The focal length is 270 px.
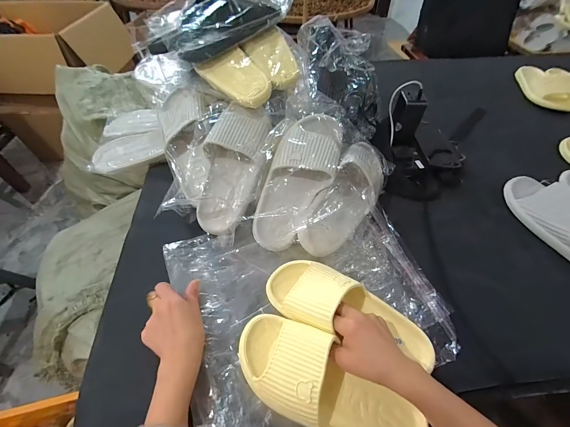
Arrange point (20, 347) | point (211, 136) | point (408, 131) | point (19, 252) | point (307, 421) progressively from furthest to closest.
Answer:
point (19, 252), point (20, 347), point (408, 131), point (211, 136), point (307, 421)

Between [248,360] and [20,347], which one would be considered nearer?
[248,360]

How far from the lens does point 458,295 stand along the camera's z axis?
1.743 feet

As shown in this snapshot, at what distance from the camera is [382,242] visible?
0.441 meters

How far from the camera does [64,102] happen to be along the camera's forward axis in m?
1.026

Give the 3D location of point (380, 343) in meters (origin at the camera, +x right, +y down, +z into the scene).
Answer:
(0.117, 0.159, 0.328)

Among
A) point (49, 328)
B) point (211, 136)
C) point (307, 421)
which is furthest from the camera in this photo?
point (49, 328)

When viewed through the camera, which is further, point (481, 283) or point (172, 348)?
point (481, 283)

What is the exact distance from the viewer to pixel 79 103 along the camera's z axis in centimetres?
94.2

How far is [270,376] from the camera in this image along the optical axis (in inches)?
13.18

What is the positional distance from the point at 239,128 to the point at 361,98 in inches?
11.35

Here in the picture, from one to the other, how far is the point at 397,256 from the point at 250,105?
380 mm

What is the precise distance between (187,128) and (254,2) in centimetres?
32.1

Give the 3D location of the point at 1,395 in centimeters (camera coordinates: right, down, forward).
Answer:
(-106.0, 68.1, 100.3)

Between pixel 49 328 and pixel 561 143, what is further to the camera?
pixel 49 328

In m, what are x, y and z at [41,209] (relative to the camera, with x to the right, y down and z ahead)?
(-1.524, -0.023, 1.680)

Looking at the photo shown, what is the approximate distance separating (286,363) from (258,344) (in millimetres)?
54

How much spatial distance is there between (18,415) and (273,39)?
3.723 ft

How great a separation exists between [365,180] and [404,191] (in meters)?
0.139

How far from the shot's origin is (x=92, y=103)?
97.0cm

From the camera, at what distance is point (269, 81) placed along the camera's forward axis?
1.762ft

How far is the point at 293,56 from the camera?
594 mm

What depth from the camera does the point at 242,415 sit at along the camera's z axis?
0.342 m
